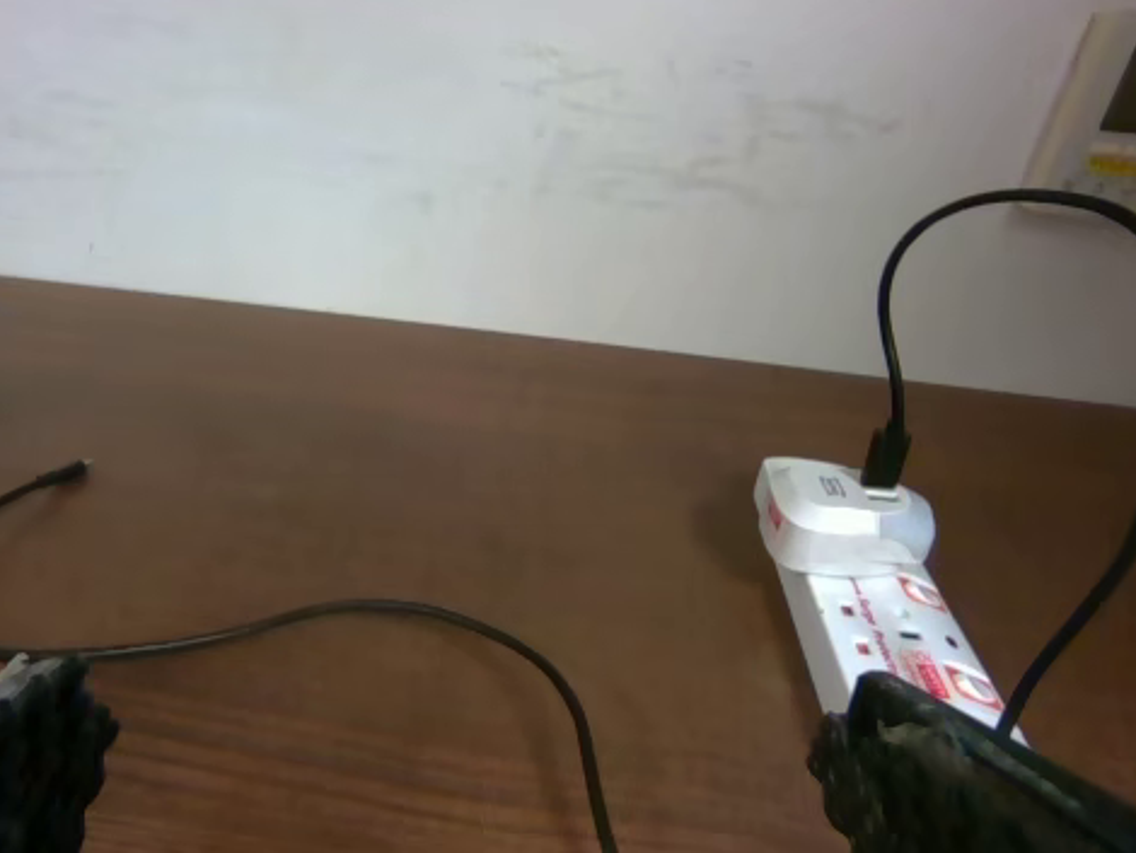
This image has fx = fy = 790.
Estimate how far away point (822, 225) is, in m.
0.567
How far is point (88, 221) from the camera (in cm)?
62.0
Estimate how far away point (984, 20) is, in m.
0.494
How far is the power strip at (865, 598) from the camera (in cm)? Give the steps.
True size ≈ 6.7 cm
Edges: (796, 624), (930, 575)
Size in the image = √((930 − 796)² + (624 − 575)²) = 143 px
Depth = focal length × true size / size in the image = 790 × 6.7 / 143 = 37.0 cm
